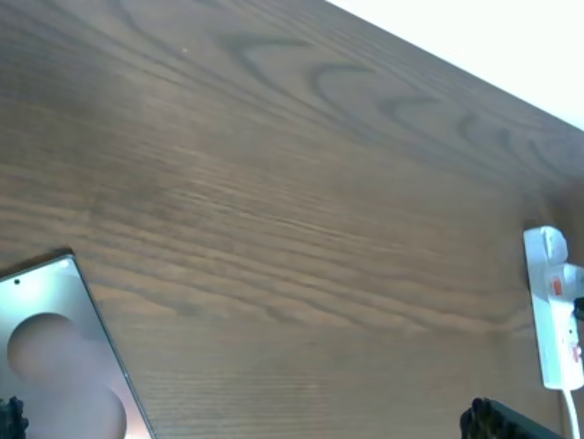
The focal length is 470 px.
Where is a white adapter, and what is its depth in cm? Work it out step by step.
Pixel: (560, 285)
Edge pixels: (553, 228), (575, 389)
Size in the image = √((575 − 553)² + (389 − 228)²) = 162 px
True size ≈ 20.4 cm
Depth = focal length × true size / size in the image = 470 × 20.4 / 162 = 59.2 cm
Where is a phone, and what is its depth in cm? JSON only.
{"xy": [29, 318], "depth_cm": 29.0}
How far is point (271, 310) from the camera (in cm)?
39.4
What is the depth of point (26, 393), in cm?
28.2
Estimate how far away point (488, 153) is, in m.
0.620
